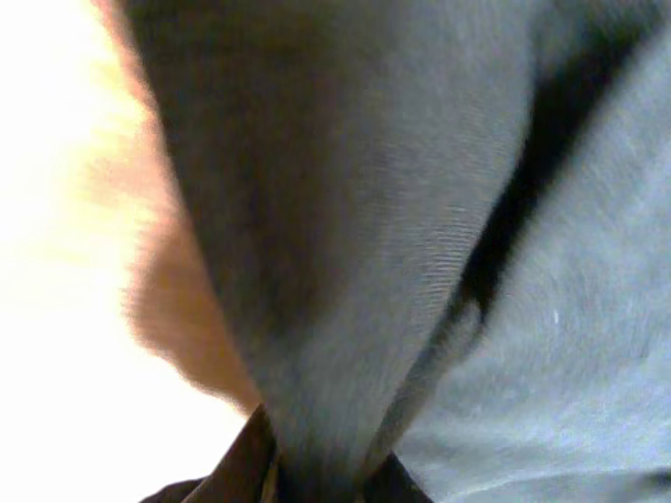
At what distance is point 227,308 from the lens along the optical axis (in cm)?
15.5

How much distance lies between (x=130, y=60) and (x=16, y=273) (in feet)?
0.257

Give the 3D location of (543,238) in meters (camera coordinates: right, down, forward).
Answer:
(0.075, -0.005, 0.169)

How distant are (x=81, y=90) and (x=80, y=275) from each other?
5.9 centimetres

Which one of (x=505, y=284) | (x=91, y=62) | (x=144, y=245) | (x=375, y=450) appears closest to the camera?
(x=375, y=450)

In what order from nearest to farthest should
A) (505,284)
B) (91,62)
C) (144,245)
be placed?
1. (91,62)
2. (144,245)
3. (505,284)

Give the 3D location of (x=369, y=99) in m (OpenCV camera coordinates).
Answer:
(0.010, -0.047, 0.141)

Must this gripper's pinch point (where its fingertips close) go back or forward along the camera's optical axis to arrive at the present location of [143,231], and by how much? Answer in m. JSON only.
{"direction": "forward", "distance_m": 0.048}

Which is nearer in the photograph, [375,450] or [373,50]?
[375,450]

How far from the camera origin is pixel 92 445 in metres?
0.170

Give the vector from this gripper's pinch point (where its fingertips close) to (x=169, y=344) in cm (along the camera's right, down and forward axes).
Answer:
(-5.4, -0.1, 6.4)

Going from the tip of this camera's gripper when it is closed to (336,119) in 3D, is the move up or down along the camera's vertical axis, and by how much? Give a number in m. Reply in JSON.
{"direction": "up", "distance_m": 0.075}

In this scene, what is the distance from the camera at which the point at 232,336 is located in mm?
160

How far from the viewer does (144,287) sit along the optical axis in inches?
5.91

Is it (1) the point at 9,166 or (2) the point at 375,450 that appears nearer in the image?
(2) the point at 375,450

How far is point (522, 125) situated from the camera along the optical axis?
6.12 inches

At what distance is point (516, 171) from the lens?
16.1 cm

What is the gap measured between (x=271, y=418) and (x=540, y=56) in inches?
5.39

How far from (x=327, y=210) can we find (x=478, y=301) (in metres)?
0.068

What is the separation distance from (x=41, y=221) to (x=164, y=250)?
0.126ft

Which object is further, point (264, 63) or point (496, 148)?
point (496, 148)

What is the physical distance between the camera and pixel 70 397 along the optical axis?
161mm

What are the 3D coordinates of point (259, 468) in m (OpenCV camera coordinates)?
(-0.011, 0.030, 0.062)

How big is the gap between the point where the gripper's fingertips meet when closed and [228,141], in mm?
86

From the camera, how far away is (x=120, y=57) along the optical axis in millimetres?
125

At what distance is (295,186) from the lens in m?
0.147

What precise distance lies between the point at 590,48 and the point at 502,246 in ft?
0.226
